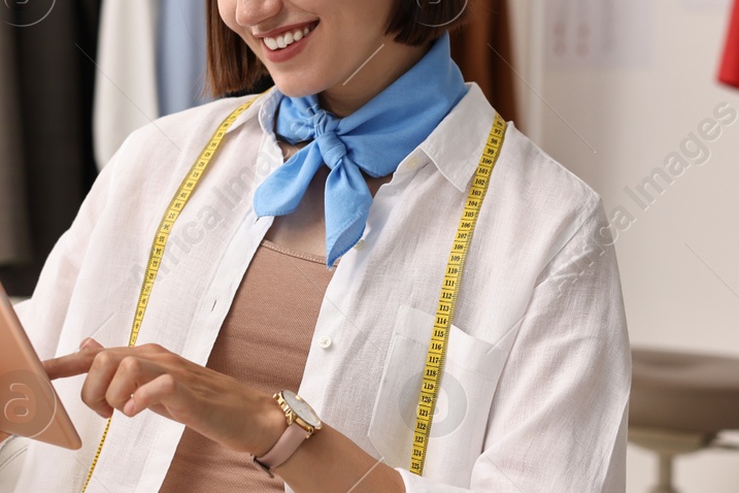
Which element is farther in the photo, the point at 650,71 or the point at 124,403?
the point at 650,71

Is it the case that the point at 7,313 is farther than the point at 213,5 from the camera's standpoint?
No

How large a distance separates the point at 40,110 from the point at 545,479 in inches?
65.9

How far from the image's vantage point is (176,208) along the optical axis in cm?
157

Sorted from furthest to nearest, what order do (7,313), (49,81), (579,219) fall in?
(49,81) > (579,219) > (7,313)

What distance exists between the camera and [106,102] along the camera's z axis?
2720 mm

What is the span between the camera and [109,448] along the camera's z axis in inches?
57.9

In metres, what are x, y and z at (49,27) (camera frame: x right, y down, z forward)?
(-0.59, -0.40, 2.71)

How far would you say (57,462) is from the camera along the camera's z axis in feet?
4.86

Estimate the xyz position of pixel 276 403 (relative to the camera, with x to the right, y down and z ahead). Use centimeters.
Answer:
(-8, 13, 124)

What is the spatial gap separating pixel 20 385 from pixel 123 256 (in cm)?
40

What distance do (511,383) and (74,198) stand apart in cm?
157

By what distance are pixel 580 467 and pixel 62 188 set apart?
1637 mm

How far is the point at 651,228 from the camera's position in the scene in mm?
3013

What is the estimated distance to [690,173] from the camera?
2.94m

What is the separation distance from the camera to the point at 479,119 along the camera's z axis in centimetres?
152

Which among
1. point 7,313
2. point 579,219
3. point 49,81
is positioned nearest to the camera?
point 7,313

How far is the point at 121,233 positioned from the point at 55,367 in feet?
1.24

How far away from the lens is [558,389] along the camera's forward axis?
132 cm

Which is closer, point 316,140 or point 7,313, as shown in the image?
point 7,313

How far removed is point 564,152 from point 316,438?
1.96 m

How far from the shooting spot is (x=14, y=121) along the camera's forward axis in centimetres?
266

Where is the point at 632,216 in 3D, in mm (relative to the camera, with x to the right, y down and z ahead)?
(511, -60, 3002)
